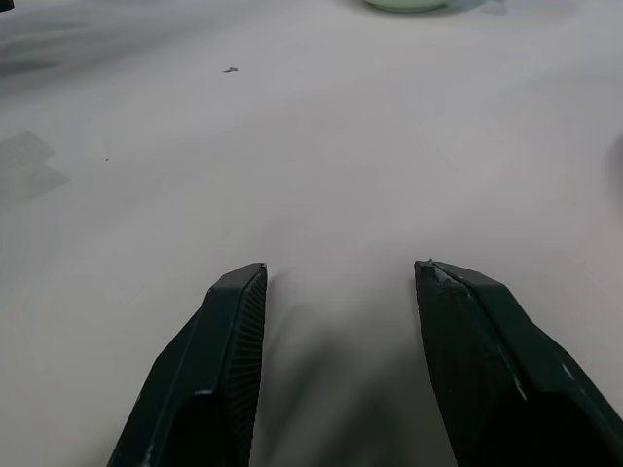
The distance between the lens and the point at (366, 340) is 98 mm.
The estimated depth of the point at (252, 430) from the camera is 79 mm.
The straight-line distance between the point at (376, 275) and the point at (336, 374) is 31 mm.
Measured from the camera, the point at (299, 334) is 100 mm away.
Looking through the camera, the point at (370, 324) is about 101 mm away.
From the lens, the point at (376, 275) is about 110 mm away.
